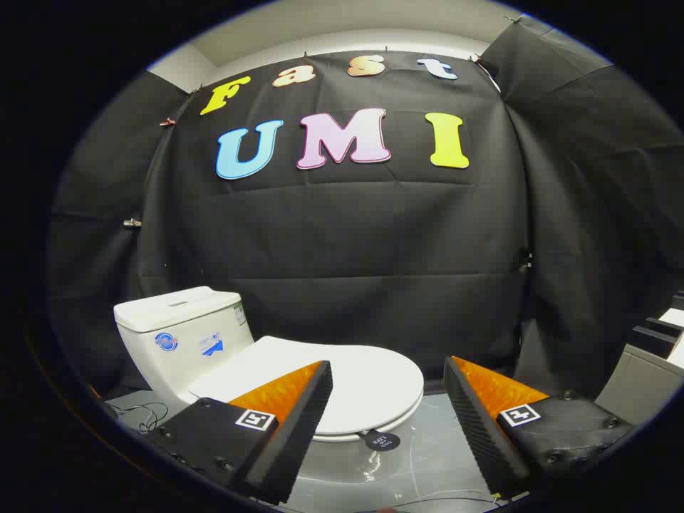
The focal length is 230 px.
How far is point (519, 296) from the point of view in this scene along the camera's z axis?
0.733 m

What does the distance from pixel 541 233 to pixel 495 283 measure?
0.990 feet

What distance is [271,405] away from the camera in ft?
0.279

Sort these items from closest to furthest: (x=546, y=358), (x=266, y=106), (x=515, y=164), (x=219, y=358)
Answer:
(x=219, y=358) < (x=546, y=358) < (x=515, y=164) < (x=266, y=106)

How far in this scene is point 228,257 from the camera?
865 millimetres

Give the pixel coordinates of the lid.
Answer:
(345, 377)

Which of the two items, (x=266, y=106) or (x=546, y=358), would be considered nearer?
(x=546, y=358)

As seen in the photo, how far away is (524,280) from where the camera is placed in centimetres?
72.7

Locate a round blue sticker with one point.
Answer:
(166,340)

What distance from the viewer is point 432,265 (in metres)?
0.778

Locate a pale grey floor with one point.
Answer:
[425,456]

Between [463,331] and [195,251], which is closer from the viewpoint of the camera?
[463,331]

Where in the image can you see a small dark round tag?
[382, 442]

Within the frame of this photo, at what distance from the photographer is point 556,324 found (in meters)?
0.550

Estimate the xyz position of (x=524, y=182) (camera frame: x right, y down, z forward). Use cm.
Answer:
(73.6, -37.5, 71.2)

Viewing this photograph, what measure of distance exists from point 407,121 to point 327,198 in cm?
49.9

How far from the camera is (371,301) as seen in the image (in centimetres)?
80.3

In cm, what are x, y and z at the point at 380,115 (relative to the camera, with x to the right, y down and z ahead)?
(12.5, -67.5, 79.8)

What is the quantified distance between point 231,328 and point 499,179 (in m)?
1.063

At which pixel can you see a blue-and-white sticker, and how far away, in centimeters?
[211,345], 39.5 centimeters

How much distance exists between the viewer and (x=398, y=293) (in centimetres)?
79.2

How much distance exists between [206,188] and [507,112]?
4.801 feet
